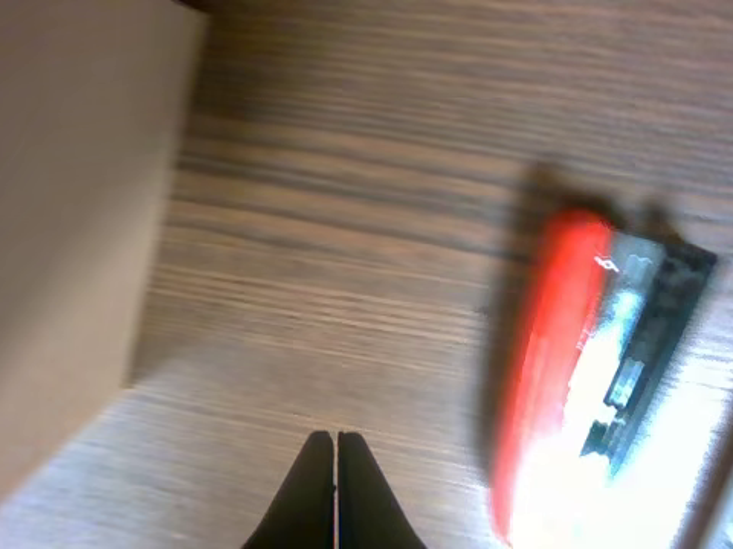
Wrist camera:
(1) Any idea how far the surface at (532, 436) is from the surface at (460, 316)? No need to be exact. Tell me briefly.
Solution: My estimate is 4 centimeters.
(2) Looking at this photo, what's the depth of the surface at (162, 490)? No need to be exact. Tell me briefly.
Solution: Looks like 19 centimeters.
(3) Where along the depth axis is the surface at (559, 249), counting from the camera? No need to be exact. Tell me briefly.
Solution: Its depth is about 13 centimeters.
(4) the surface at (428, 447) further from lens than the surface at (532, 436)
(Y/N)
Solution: Y.
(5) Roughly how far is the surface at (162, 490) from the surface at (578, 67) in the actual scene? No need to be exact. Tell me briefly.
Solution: That's roughly 21 centimeters.
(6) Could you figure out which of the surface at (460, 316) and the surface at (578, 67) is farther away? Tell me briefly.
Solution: The surface at (460, 316) is farther.
